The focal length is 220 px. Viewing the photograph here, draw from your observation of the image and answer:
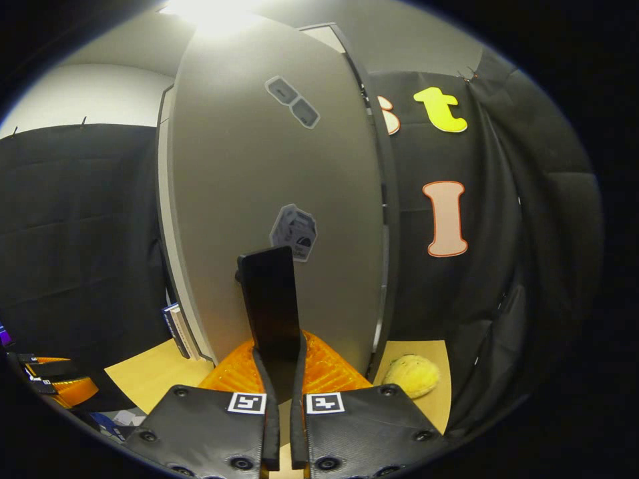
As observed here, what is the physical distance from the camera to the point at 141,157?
18.92 inches

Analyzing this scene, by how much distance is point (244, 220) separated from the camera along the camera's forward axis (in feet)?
0.364

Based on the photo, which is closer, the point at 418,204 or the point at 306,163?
the point at 306,163

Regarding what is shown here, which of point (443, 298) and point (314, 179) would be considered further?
point (443, 298)

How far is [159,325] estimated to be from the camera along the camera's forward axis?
0.581 meters

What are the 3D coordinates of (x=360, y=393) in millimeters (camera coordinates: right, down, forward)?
(20, 69, 65)

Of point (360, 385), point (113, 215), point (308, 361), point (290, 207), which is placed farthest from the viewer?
point (113, 215)

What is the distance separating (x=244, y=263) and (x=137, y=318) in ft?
2.728

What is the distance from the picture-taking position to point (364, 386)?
0.076 meters

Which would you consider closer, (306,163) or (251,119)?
(251,119)

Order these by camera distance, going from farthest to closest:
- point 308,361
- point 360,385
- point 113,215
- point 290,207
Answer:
point 113,215 → point 290,207 → point 308,361 → point 360,385

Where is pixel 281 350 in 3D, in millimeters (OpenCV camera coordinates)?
(-20, 76, 112)

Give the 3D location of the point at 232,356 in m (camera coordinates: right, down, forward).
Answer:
(-0.044, 0.072, 0.093)

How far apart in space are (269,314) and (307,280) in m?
0.047

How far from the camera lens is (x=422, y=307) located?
59.0cm

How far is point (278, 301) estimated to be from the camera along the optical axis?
0.108m

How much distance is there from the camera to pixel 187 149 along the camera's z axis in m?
0.085

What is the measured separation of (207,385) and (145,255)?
2.358 ft

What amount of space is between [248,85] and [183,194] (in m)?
0.103

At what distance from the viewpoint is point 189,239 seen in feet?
0.291

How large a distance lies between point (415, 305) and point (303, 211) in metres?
0.603

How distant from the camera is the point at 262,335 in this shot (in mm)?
105

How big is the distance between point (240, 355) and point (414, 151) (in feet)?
2.070
